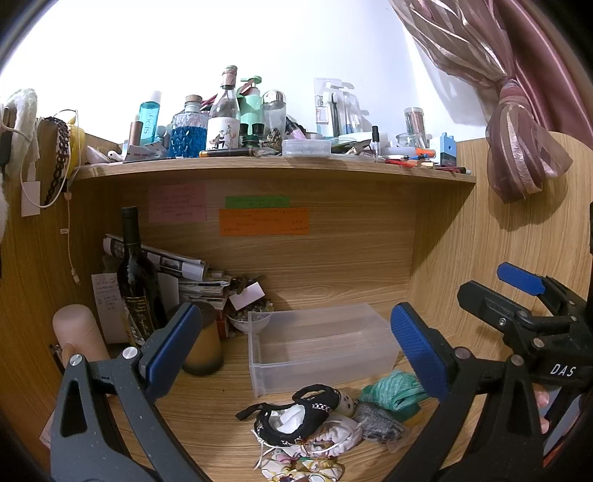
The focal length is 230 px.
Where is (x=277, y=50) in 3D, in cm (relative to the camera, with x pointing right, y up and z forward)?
(-4.7, 48.9, 43.7)

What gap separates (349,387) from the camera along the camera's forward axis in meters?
0.310

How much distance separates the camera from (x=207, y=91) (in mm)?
429

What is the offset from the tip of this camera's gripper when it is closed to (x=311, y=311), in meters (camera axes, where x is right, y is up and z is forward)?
(0.032, -0.108, 0.310)

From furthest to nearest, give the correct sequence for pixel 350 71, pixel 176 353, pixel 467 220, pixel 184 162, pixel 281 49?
pixel 350 71, pixel 281 49, pixel 467 220, pixel 184 162, pixel 176 353

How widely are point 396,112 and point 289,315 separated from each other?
0.600 meters

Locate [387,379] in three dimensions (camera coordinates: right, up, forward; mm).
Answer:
(126, -190, 251)

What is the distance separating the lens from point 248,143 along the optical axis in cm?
32.4

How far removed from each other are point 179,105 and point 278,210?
0.357m

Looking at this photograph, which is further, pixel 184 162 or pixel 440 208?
pixel 440 208

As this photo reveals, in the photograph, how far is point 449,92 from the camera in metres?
0.405

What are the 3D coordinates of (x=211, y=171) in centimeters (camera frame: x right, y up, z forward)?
(-11.8, 9.6, 29.3)

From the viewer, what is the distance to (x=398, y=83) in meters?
0.510

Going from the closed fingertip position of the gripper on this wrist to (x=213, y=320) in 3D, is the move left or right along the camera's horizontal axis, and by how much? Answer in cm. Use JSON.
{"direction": "left", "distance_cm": 13.0}

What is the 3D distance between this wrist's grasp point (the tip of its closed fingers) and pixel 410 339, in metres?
0.069

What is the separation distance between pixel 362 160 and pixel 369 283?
379mm

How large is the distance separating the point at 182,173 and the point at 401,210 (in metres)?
0.523

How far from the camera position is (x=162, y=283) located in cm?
35.3

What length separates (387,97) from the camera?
0.515 meters

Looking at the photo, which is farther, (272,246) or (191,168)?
(272,246)

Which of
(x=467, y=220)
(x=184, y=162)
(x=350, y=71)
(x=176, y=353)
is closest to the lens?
(x=176, y=353)

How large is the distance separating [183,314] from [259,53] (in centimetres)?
61.3

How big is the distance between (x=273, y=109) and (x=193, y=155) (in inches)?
6.91

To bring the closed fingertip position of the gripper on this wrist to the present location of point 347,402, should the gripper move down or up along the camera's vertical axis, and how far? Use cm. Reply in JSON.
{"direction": "down", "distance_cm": 18.5}

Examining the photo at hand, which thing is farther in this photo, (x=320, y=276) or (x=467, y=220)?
(x=320, y=276)

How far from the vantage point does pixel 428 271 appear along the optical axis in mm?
522

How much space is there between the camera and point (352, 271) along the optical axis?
1.876ft
